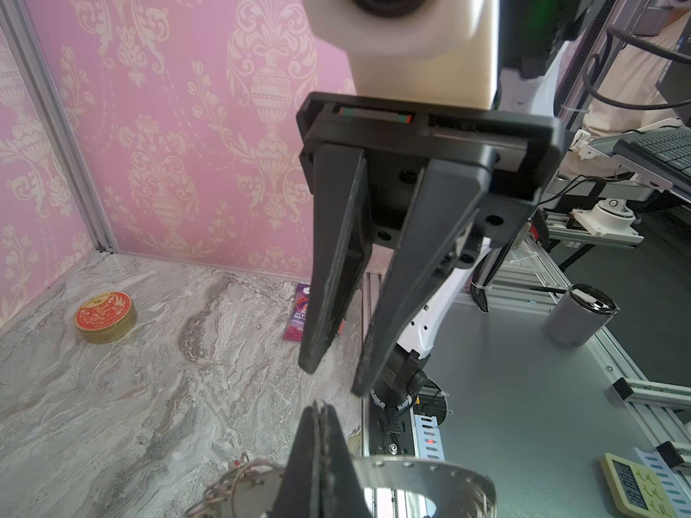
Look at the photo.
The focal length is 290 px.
### Distance from camera: which is greater, the point at (493, 167) or the point at (238, 343)?
The point at (238, 343).

### Give me the direct distance from the point at (131, 496) to the point at (74, 284).
About 48.5 centimetres, straight-line.

### Guess how far the point at (524, 449) is from the lens.
It's about 51.6 centimetres away.

### what depth is the point at (74, 284) at
Maybe 62.2 centimetres.

### In this image, is the point at (3, 336) over 90 centimetres away from the camera?
No

### what is distance of the point at (131, 496) to the camera
Its depth is about 37.8 centimetres.

### Can you tell how far the point at (574, 232) is from the camera?
108.2 centimetres, roughly.

### Calculate the distance from the point at (493, 167) to the point at (574, 232).
I'd say 121.4 centimetres.

